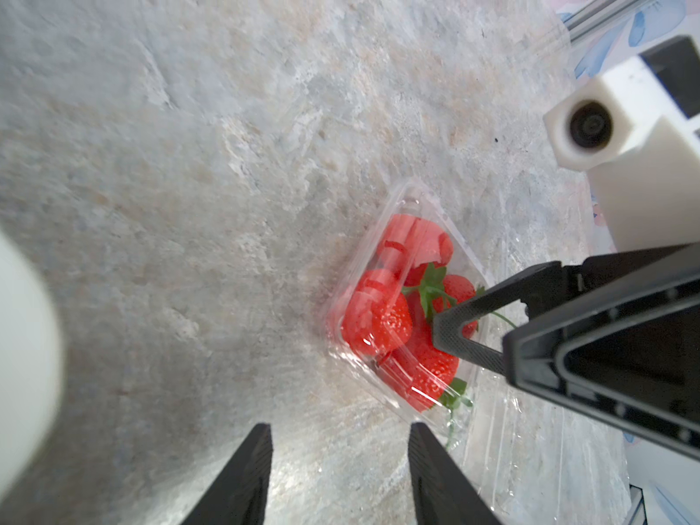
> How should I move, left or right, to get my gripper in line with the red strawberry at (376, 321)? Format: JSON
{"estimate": "right"}
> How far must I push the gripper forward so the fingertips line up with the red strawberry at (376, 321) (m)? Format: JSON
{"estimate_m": 0.050}
